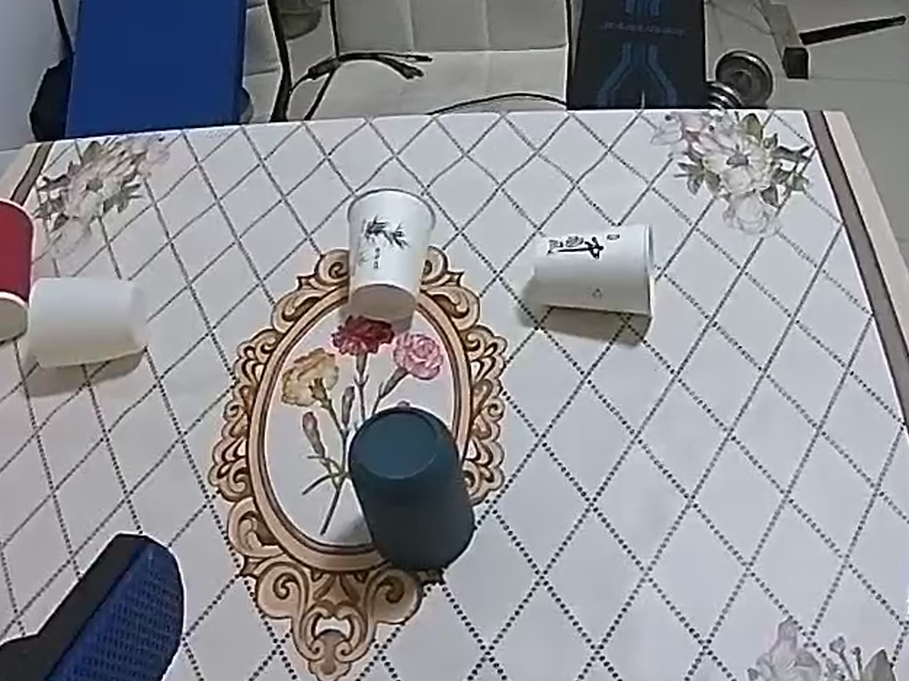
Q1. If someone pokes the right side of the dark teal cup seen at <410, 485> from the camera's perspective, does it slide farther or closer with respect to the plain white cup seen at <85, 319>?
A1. Closer.

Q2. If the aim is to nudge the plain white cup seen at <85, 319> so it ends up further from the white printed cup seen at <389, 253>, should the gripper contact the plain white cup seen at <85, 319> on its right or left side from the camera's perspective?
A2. Right.

